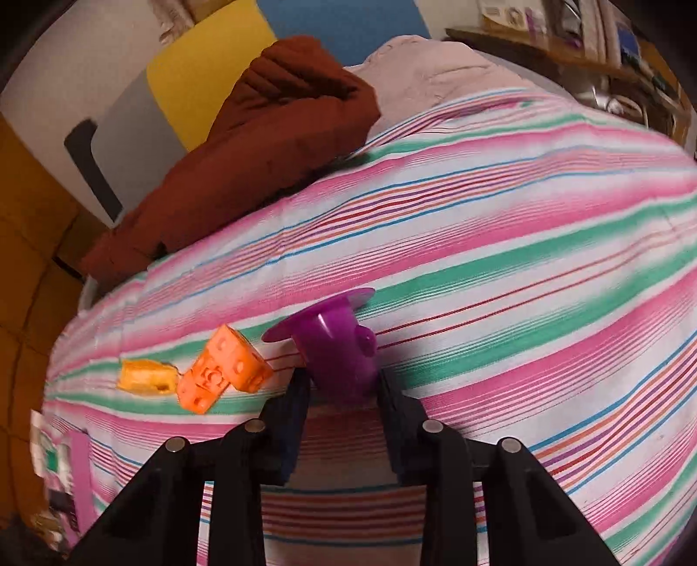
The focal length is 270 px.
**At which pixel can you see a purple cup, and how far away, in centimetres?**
[340, 348], 11 centimetres

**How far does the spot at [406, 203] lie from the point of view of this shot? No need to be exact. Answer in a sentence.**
The camera is 17 centimetres from the spot at [406, 203].

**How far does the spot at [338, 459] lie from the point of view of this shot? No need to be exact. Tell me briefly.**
Depth: 11 centimetres.

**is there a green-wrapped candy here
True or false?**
false

